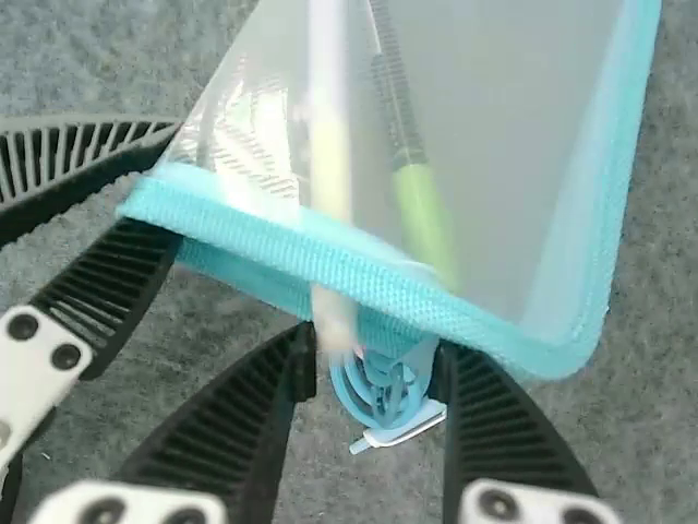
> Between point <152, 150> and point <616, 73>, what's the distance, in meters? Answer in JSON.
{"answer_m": 0.202}
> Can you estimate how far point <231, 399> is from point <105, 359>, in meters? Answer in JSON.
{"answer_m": 0.037}
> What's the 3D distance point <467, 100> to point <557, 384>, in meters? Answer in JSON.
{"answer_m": 0.149}
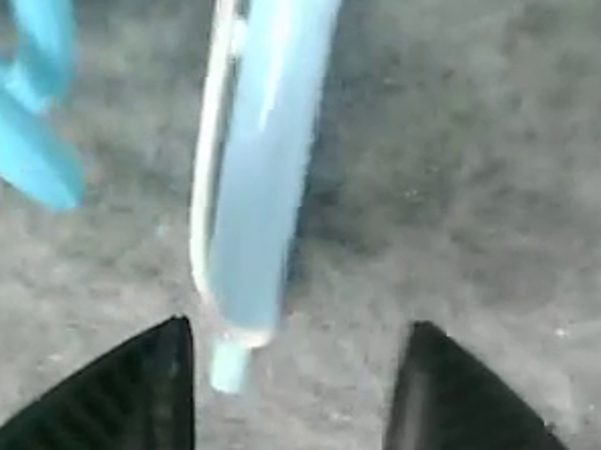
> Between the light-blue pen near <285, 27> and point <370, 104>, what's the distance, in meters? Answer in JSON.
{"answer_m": 0.017}
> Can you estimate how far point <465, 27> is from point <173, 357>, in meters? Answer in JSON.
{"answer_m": 0.056}
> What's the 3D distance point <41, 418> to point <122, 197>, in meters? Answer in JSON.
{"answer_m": 0.035}
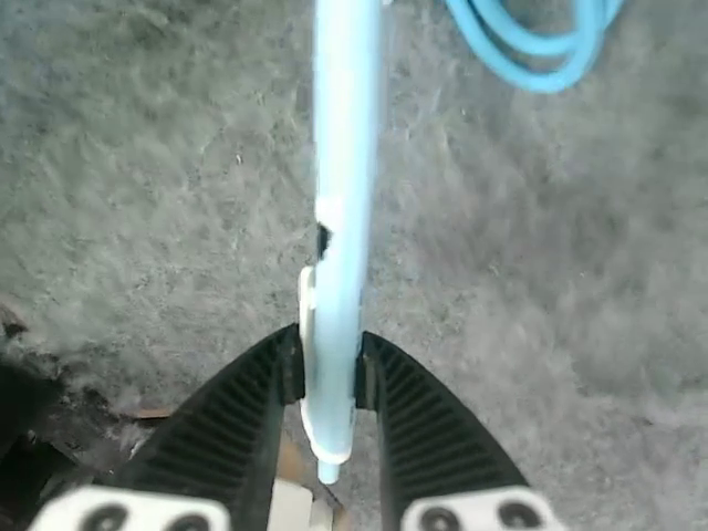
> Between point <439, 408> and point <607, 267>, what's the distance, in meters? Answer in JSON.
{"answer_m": 0.121}
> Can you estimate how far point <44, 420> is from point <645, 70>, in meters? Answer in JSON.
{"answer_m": 0.261}
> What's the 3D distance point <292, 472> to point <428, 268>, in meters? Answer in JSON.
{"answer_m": 0.119}
